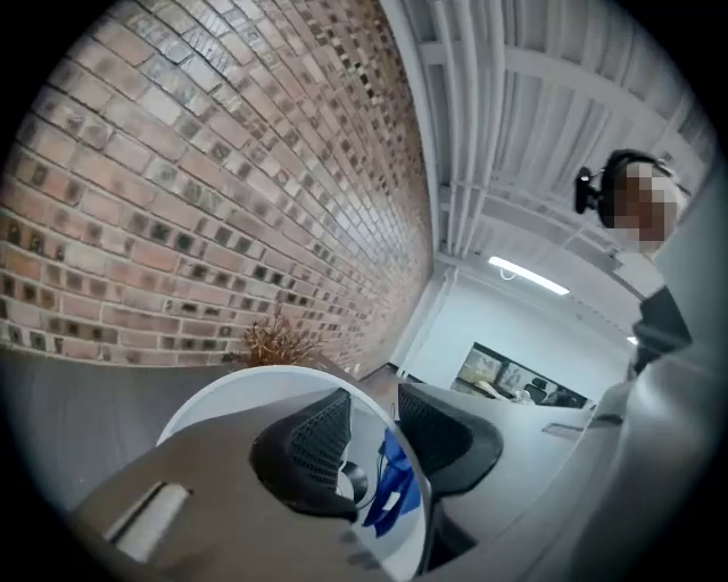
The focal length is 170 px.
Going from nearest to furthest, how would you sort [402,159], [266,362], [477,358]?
[266,362] < [402,159] < [477,358]

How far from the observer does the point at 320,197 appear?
0.62m

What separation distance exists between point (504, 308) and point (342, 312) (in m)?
3.34

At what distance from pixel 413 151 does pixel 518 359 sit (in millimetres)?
3877

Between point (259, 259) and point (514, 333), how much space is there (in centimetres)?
402.6

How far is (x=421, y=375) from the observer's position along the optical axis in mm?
3180

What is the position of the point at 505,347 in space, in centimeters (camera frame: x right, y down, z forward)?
(268.6, 107.0, 276.2)

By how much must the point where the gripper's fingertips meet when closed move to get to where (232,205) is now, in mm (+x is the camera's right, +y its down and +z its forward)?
(-387, -299, 267)

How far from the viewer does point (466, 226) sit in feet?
6.65

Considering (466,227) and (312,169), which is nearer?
(312,169)

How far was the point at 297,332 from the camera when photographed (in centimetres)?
83.5

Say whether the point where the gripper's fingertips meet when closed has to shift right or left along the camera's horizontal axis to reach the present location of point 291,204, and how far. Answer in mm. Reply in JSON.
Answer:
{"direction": "left", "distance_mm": 275}

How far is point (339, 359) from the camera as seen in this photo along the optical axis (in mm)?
1423

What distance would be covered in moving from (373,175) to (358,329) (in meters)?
1.17

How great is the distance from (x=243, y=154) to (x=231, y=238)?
24.2 cm

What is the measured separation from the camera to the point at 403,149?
2.966 ft

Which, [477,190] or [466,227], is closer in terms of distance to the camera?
[477,190]

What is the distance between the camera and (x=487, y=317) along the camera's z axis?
2.97 meters

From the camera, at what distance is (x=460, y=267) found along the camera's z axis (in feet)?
9.31

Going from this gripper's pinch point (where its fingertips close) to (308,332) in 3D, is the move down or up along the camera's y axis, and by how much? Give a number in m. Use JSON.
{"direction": "down", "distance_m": 0.168}

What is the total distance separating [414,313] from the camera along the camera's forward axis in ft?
11.25

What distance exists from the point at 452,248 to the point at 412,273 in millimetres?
1121

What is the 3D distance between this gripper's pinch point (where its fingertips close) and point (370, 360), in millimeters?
2312

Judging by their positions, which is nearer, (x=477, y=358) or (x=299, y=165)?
(x=299, y=165)

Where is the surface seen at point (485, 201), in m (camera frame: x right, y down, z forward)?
(1.431, -1.118, 1.727)

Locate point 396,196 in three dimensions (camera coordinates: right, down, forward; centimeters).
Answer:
(19.2, -66.2, 107.8)

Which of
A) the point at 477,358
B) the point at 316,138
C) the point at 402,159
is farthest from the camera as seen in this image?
the point at 477,358
